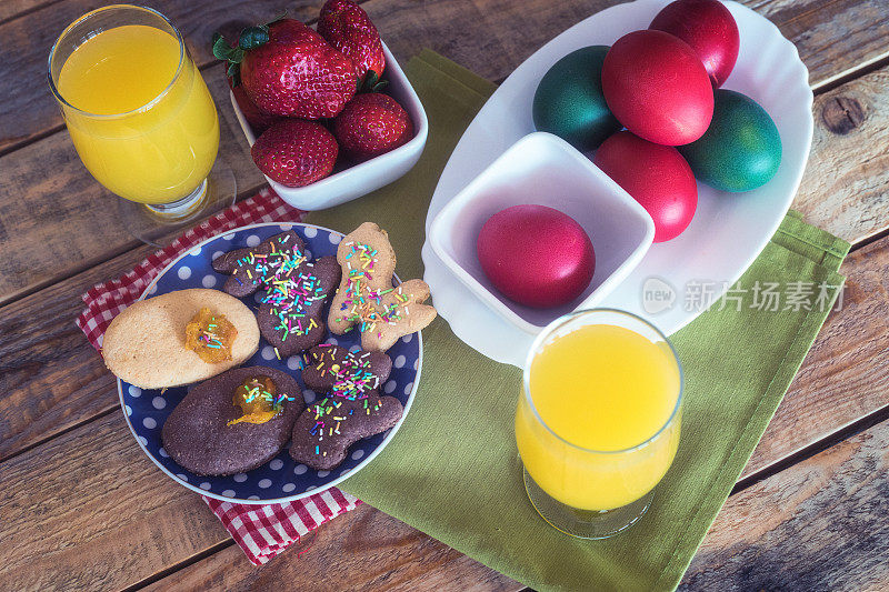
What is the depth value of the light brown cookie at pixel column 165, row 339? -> 63.1cm
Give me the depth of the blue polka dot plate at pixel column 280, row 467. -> 62.6cm
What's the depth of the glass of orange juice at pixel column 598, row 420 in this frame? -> 56.2cm
